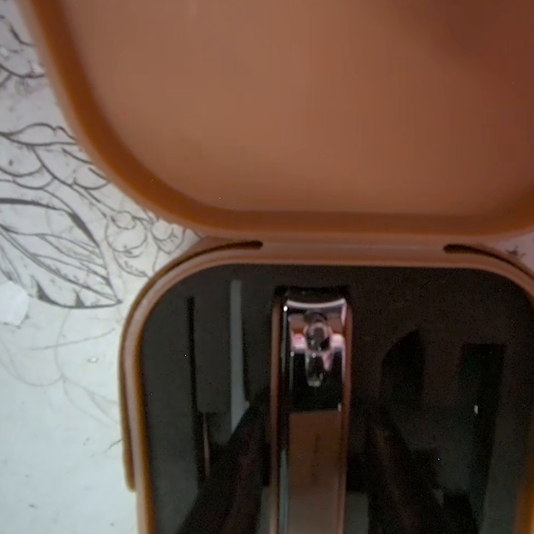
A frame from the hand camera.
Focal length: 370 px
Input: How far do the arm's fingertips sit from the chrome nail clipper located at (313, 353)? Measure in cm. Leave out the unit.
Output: 2.5
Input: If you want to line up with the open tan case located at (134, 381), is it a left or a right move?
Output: left
